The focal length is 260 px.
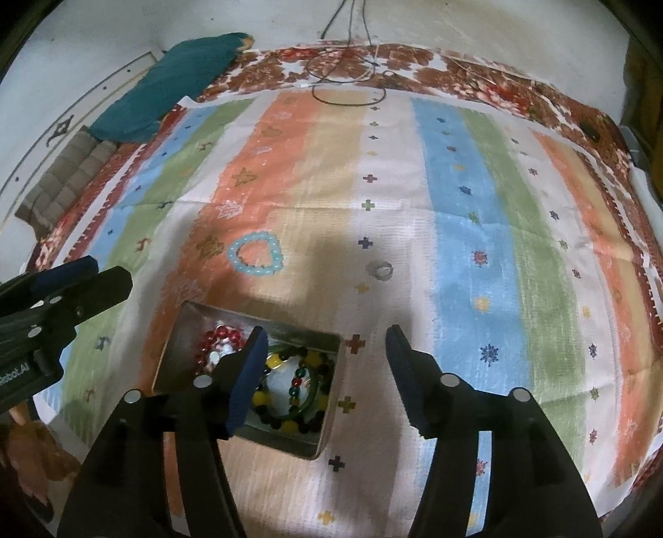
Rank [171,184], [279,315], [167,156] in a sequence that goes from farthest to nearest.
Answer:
[167,156] → [171,184] → [279,315]

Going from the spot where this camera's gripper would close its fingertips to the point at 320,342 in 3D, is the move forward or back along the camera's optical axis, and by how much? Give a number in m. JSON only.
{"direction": "forward", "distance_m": 0.060}

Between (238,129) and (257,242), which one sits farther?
(238,129)

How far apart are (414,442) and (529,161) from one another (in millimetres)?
534

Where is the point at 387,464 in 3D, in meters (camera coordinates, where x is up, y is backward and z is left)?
(-0.165, -0.167, -0.049)

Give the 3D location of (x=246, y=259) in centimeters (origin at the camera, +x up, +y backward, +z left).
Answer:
(1.4, -28.3, 9.7)

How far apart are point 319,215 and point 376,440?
255 millimetres

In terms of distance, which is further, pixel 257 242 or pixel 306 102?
pixel 306 102

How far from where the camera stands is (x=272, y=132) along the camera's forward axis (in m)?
0.417

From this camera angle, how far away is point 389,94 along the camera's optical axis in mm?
488

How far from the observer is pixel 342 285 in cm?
26.1

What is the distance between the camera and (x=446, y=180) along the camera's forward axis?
12.93 inches

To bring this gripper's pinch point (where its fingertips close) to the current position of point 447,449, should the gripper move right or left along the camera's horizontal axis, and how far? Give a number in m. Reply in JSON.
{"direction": "right", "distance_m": 0.028}

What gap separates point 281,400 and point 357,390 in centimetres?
6.9

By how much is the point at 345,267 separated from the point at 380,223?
2.82 inches

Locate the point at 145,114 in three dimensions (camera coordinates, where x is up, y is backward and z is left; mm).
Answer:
(458, -491, 542)

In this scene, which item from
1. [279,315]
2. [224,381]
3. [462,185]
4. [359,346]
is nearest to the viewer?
[224,381]

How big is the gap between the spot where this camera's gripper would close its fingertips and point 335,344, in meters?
0.056

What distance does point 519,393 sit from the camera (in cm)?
6.1

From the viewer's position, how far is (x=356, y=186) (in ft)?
1.085

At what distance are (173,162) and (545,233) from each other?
67.5 cm

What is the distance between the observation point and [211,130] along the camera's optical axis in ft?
1.500

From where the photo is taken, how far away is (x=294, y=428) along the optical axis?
0.600ft

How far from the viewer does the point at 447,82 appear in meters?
0.523

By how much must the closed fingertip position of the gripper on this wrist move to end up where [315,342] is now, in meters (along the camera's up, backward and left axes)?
(-0.019, -0.064, 0.013)

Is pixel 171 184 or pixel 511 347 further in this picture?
pixel 171 184

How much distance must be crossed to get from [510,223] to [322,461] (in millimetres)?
361
